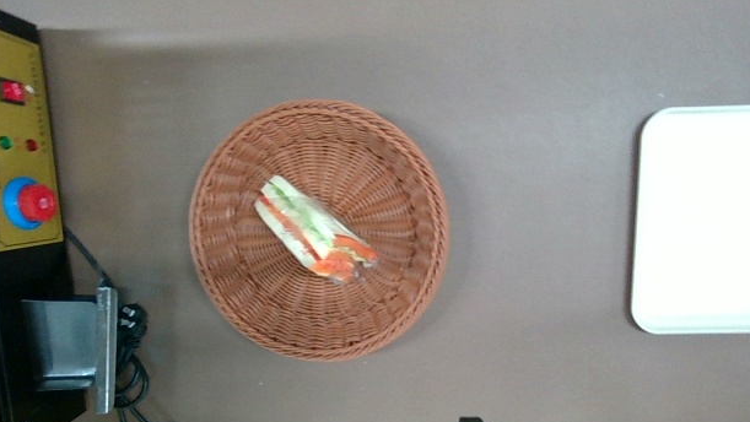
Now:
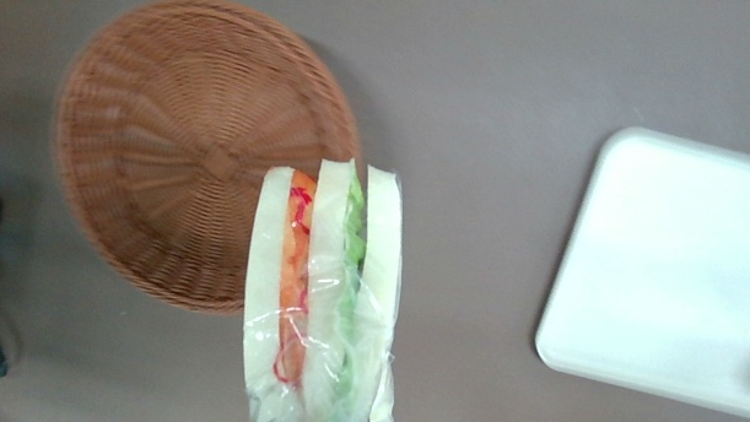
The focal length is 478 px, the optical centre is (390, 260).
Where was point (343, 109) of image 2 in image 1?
[420, 157]
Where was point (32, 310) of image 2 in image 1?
[183, 401]
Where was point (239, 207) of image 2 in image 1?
hidden
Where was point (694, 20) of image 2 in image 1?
[685, 9]
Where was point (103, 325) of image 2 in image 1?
[245, 399]
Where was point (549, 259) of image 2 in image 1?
[622, 238]
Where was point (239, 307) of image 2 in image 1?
[365, 349]
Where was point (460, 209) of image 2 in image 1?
[532, 215]
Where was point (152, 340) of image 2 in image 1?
[290, 402]
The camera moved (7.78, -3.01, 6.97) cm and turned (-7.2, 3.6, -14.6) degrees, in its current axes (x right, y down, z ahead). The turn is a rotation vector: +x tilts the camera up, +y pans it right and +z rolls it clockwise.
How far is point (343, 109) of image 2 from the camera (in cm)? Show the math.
Same point in image 1: (420, 157)
Lens distortion: small
Corrected for the turn = (420, 157) rotated by (7.2, -3.6, 14.6) degrees = (424, 101)
Parallax in x = 424 - 343 = 81 px
Pixels from centre = 424 - 390 = 34 px
Depth = (focal length * move right - pixels from centre * move ahead) / parallax = (478 * 7.78 - 34 * 6.97) / 81 = (3718.84 - 236.98) / 81 = 3481.86 / 81 = 43.0 cm
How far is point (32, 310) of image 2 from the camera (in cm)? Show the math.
Same point in image 1: (183, 401)
Lens distortion: small
Corrected for the turn = (183, 401) rotated by (7.2, -3.6, 14.6) degrees = (130, 281)
Parallax in x = 130 - 32 = 98 px
Pixels from centre = 130 - 390 = -260 px
Depth = (focal length * move right - pixels from centre * move ahead) / parallax = (478 * 7.78 - (-260) * 6.97) / 98 = (3718.84 - (-1812.2)) / 98 = 5531.04 / 98 = 56.4 cm
